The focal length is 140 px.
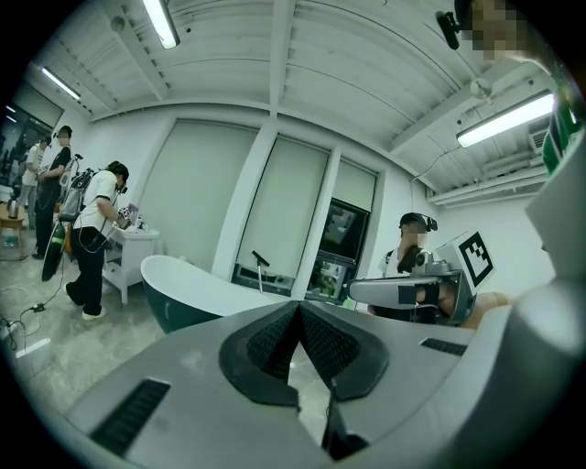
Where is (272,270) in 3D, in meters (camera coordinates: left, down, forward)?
(0.303, 0.451, 1.680)

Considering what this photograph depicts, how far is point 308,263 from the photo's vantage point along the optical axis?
160.4 centimetres

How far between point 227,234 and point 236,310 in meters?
0.83

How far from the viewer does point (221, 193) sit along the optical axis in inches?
62.65

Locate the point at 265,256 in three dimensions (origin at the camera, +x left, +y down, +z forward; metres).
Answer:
(0.378, 0.265, 1.671)

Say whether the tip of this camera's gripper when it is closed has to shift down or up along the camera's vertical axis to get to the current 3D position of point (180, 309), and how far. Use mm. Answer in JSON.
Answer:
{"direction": "down", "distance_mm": 455}

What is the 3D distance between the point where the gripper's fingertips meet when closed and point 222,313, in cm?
102.2

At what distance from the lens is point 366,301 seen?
0.466ft

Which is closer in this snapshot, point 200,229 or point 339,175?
point 200,229

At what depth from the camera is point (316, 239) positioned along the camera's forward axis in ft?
5.29

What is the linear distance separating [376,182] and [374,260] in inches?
47.97

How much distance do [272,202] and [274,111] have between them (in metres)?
1.22

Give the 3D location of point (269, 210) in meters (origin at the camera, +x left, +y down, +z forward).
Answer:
(0.337, -0.303, 1.691)

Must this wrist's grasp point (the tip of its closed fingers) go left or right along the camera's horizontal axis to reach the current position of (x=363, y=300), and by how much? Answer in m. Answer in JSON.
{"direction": "right", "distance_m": 0.070}

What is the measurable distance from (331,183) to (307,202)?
39.7 centimetres

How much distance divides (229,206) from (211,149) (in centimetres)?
96.0

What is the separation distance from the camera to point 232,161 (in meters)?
1.62

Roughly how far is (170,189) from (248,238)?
1.33 metres

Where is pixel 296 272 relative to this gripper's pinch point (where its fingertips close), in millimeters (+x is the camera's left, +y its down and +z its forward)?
(15, 432, 1619)

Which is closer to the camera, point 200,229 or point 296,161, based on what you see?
point 200,229

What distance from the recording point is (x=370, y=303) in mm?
140

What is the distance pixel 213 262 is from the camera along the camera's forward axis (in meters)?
1.41

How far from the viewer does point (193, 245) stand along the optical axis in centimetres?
151.7

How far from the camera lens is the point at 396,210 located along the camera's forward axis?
1.78 metres
